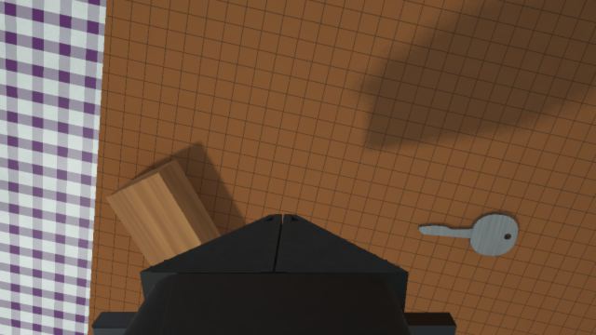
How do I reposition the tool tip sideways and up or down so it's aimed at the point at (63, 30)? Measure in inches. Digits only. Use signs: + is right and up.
[-4.5, 3.1]

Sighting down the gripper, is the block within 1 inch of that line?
No

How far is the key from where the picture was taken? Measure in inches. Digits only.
8.3

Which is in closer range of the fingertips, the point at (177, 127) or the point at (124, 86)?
point at (177, 127)

